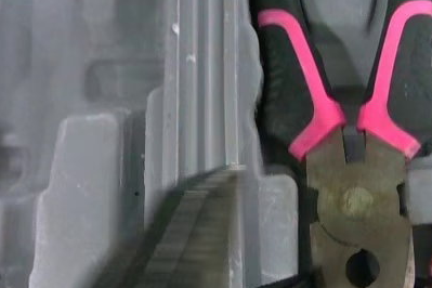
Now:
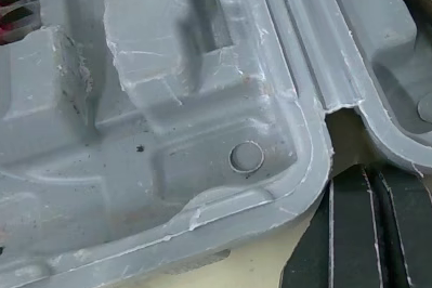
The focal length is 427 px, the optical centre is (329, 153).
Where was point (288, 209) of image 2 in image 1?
out of view
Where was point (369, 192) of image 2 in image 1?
out of view
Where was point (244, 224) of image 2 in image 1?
out of view
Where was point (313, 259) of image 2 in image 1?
on the gripper
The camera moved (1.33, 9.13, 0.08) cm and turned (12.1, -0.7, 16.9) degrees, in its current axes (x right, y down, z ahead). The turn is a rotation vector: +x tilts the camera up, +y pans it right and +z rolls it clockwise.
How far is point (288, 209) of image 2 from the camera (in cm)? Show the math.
In image 1: out of view, so can't triangulate
Depth ≈ 8.1 cm
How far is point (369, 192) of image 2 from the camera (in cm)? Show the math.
In image 1: out of view, so can't triangulate
Depth ≈ 8.3 cm
